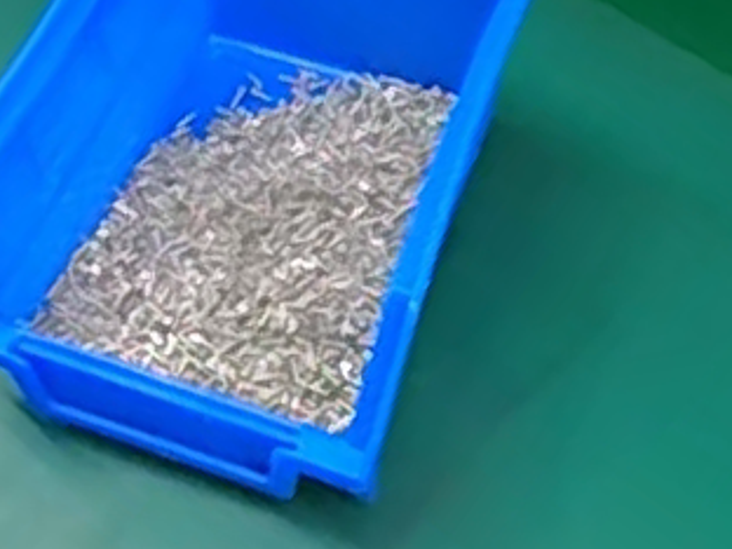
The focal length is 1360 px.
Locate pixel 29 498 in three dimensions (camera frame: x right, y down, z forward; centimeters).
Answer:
(-8.2, 5.4, 33.1)

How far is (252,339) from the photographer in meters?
0.333

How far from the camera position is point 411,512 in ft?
1.085

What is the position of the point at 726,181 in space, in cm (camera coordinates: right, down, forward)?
(9.7, -2.5, 37.1)

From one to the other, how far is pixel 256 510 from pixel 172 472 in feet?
0.076

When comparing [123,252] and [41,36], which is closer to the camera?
[41,36]

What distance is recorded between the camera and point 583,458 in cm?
33.8

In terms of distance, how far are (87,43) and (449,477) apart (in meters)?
0.138

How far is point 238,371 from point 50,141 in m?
0.071

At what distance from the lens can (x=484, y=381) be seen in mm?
346

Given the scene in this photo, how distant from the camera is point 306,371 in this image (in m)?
0.326

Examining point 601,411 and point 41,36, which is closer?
point 41,36

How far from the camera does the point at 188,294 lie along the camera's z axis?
1.111 feet

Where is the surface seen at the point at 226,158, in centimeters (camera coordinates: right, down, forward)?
(-3.8, -3.2, 37.0)

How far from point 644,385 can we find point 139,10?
160 millimetres

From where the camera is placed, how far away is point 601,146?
1.236 feet

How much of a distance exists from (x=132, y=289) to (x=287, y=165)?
0.057 meters

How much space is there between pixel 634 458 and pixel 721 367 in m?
0.033

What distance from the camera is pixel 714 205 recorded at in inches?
14.52

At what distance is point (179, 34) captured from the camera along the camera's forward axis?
37.3cm
